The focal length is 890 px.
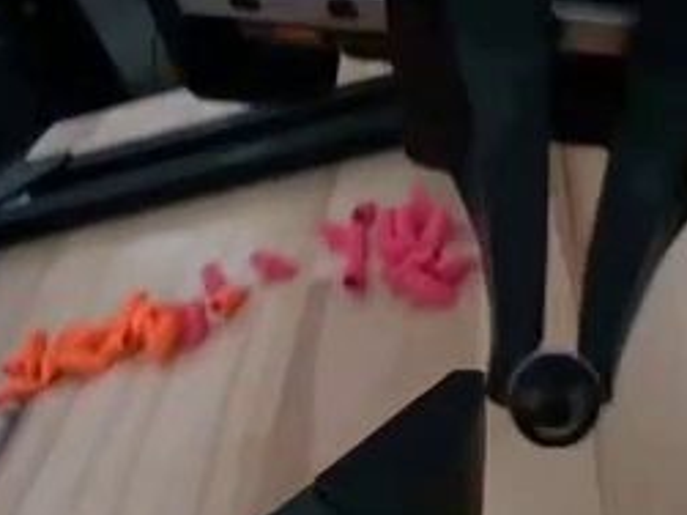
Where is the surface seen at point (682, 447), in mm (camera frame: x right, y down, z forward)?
(122, 69, 303)

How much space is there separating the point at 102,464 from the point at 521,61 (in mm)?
335

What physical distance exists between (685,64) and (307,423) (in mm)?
282

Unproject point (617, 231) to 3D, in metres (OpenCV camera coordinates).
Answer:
(0.042, -0.004, 0.130)

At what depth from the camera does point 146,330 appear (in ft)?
1.58

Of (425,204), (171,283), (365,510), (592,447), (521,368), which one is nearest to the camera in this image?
(365,510)

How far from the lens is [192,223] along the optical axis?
1.907ft

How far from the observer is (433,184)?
0.51 m

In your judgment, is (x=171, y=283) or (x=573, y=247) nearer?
(x=573, y=247)

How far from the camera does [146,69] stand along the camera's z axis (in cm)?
314.4

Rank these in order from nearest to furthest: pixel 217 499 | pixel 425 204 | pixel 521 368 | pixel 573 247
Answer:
pixel 521 368 < pixel 217 499 < pixel 573 247 < pixel 425 204

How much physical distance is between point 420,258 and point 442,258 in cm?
1.1

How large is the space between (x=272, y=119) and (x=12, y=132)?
8.095ft

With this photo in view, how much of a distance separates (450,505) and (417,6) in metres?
0.10

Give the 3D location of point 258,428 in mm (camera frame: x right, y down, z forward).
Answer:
(-35, 75, 403)

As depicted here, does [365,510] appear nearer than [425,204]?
Yes

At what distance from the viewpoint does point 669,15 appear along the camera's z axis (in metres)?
0.14

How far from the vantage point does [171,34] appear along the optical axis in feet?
0.64

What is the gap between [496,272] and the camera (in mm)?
132

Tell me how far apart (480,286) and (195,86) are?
238 millimetres

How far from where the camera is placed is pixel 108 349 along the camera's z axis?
0.49 metres

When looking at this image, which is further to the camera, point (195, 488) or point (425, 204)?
point (425, 204)

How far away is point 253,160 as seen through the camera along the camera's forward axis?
23.22 inches
